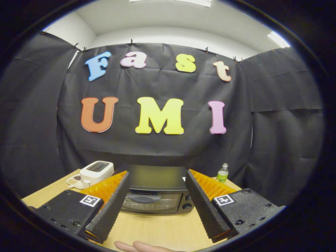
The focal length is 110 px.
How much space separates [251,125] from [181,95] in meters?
0.775

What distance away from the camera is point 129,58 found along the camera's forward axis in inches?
31.48

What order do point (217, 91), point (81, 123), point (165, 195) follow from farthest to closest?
point (217, 91), point (81, 123), point (165, 195)

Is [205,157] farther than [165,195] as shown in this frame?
Yes

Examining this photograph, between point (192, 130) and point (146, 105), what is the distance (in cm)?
38.4

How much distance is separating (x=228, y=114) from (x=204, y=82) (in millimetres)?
380

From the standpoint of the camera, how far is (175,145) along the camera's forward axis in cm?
75.3

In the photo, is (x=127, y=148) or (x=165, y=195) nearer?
(x=165, y=195)

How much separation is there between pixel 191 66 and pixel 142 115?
27.57 inches

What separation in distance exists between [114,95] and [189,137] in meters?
0.650

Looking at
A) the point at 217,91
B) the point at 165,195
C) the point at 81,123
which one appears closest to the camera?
the point at 165,195

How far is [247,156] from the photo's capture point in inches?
33.53

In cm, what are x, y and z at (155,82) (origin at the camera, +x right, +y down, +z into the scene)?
(-8.9, -39.7, 82.1)

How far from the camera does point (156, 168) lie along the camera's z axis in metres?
0.478

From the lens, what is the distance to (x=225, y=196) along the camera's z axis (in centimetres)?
6.4

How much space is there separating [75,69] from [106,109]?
64.4 centimetres

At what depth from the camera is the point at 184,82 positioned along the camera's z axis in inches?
33.96

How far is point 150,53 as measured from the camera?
2.771 feet

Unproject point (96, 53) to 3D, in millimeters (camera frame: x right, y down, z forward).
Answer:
(-697, -857, 726)

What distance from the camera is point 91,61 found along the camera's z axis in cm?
71.1

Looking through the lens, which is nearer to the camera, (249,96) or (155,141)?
(155,141)

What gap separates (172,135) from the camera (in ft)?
2.511

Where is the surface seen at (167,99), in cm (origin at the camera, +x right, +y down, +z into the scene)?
(-0.2, -22.4, 81.3)
